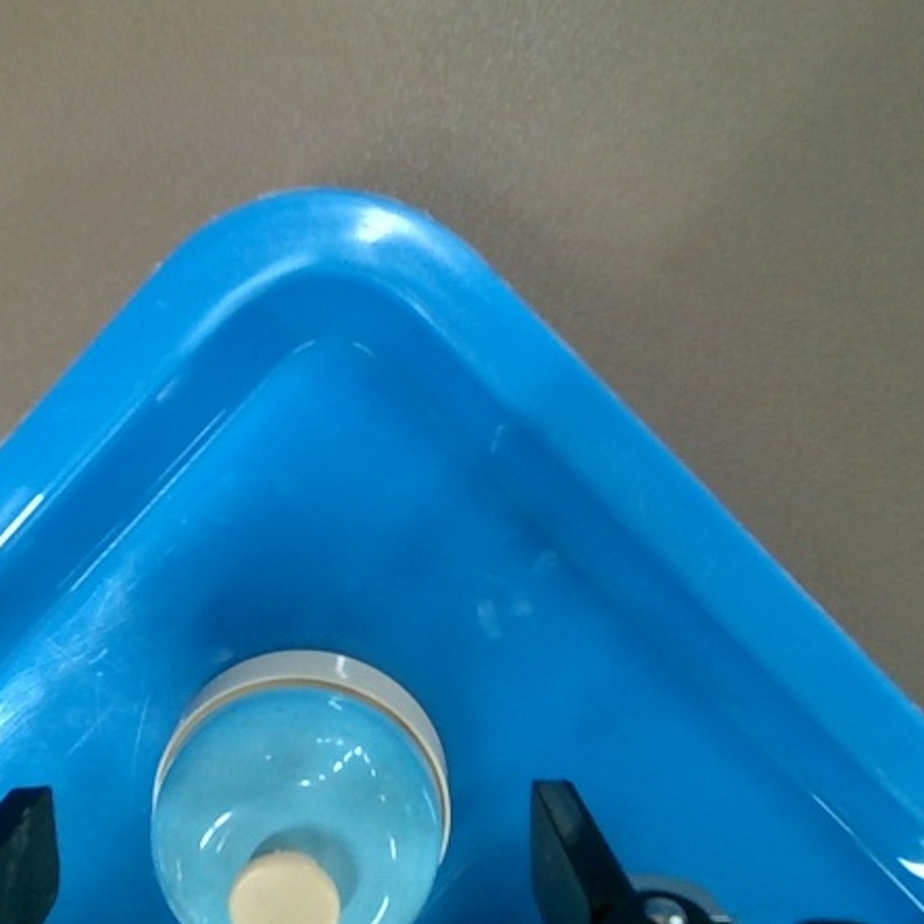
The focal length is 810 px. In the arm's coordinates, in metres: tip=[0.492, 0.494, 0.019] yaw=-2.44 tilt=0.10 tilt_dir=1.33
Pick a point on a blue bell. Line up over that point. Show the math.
Blue bell: pixel (303, 801)
Spot straight below the gripper: (294, 797)
Offset right in the image: about 0.006 m
Offset up in the image: about 0.017 m
Image right, in the arm's axes = (cos(yaw), sin(yaw)) = (cos(-2.44), sin(-2.44)) = (-0.764, -0.645)
Image up, in the arm's axes = (-sin(yaw), cos(yaw)) = (0.645, -0.764)
Move = offset right * image right + offset up * image up = 0.006 * (-0.764, -0.645) + 0.017 * (0.645, -0.764) = (0.006, -0.017) m
New position = tip + move = (0.492, 0.494) + (0.006, -0.017) = (0.498, 0.477) m
Distance to move = sqrt(0.006^2 + (-0.017)^2) = 0.018 m
Lined up to begin with (within 0.02 m)? 0.018 < 0.02, so yes
